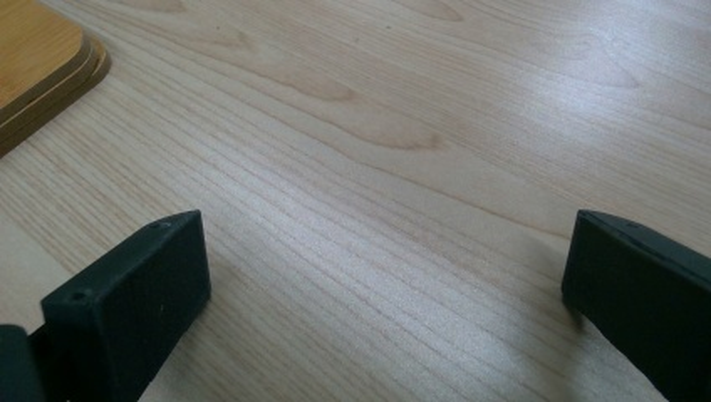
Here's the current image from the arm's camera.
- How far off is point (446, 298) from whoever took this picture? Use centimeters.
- 9.3 cm.
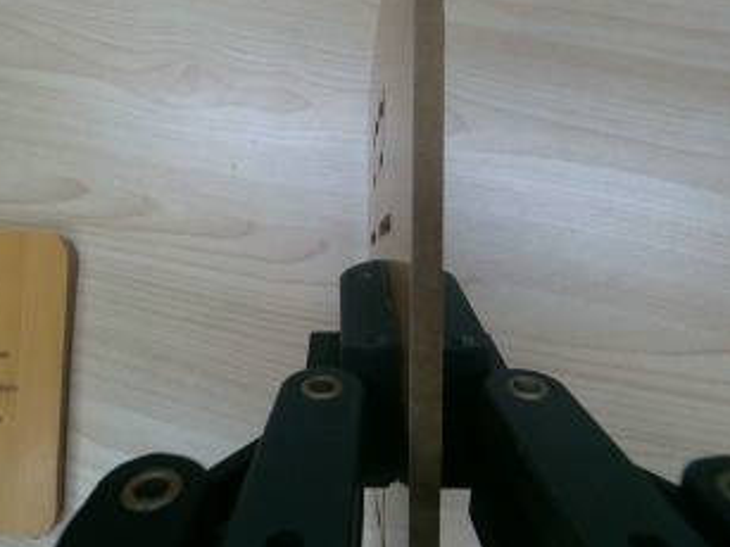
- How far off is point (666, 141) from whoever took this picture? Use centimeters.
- 20.8 cm.
